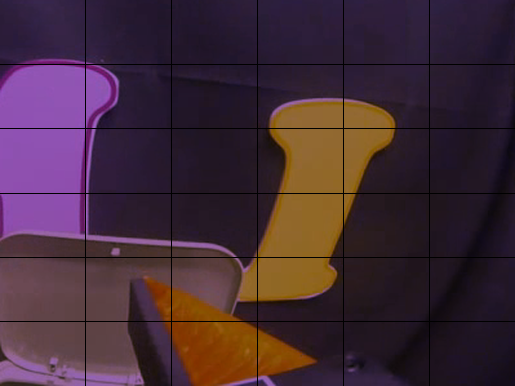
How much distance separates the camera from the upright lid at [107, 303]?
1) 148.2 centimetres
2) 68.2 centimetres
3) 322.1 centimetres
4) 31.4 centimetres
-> 4) 31.4 centimetres
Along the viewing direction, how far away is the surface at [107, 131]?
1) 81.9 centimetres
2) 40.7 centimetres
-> 2) 40.7 centimetres
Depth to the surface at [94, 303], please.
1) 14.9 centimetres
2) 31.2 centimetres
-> 2) 31.2 centimetres
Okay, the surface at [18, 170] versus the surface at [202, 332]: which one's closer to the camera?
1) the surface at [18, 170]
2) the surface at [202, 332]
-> 2) the surface at [202, 332]
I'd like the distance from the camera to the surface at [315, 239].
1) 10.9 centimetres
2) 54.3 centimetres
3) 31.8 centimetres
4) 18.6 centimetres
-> 2) 54.3 centimetres
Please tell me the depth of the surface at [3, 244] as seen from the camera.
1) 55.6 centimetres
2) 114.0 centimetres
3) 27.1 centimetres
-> 3) 27.1 centimetres
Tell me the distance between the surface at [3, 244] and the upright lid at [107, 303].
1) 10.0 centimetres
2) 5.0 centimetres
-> 1) 10.0 centimetres
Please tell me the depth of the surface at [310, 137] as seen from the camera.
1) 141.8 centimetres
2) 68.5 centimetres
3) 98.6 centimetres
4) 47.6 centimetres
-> 4) 47.6 centimetres
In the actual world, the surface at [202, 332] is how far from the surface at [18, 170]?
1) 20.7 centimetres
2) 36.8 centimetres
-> 2) 36.8 centimetres
